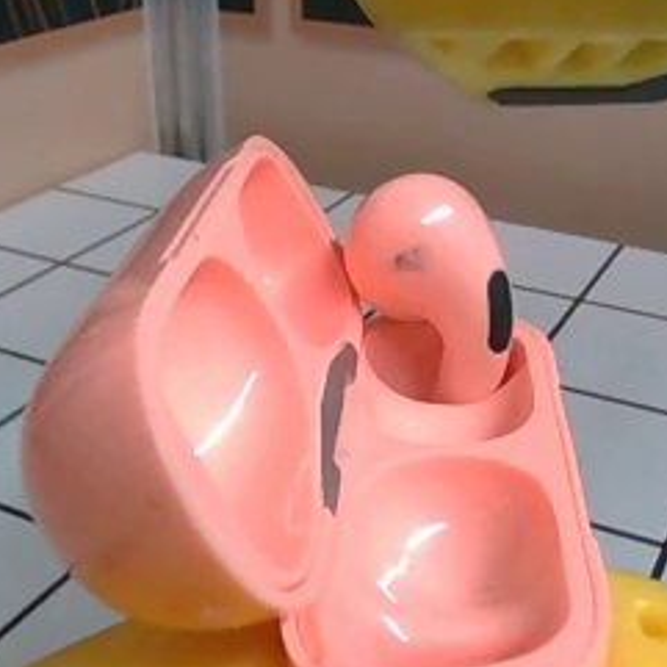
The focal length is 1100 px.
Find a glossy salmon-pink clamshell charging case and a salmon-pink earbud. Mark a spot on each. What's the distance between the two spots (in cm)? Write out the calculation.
Glossy salmon-pink clamshell charging case: at (239, 455), depth ≈ 7.3 cm
Salmon-pink earbud: at (424, 253), depth ≈ 10.2 cm
Gap across the image ≈ 1.8 cm
Depth gap = 10.2 − 7.3 = 2.9 cm
Straight-line distance = √(gap across the image² + depth gap²) = √(1.8² + 2.9²) = 3.4 cm
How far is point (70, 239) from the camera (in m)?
0.713
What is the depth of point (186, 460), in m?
0.062
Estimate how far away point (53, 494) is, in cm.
6.4
